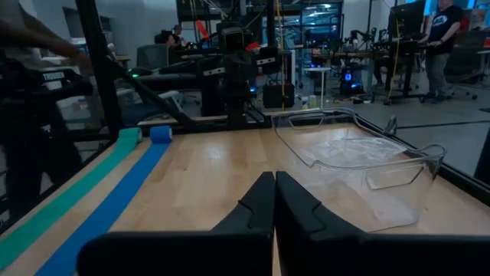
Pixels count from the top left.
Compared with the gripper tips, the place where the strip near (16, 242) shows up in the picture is lower.
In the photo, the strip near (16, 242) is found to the left of the gripper.
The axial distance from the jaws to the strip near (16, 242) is 16 centimeters.
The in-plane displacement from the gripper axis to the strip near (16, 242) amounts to 32 centimeters to the left and 19 centimeters down.
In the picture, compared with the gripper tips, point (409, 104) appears higher.
